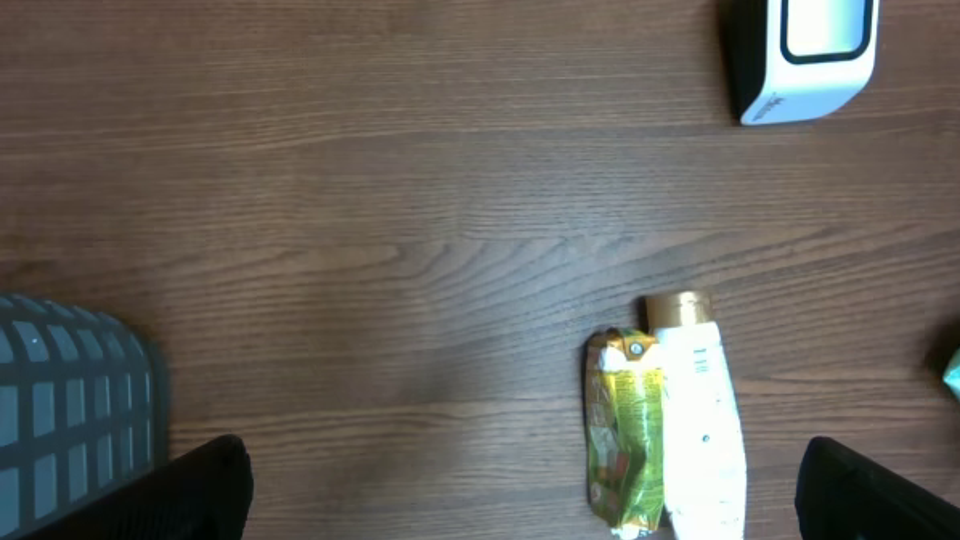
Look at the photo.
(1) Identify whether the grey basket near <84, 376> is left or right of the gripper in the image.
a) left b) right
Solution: a)
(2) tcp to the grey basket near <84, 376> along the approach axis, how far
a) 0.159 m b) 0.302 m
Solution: a)
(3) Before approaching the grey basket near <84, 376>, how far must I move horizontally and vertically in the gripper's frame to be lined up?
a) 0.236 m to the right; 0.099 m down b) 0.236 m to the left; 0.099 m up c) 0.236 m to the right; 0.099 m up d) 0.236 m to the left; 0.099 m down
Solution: d)
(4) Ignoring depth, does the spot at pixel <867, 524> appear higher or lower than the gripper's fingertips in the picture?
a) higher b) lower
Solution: b)
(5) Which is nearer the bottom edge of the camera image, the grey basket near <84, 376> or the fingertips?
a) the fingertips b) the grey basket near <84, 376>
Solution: a)
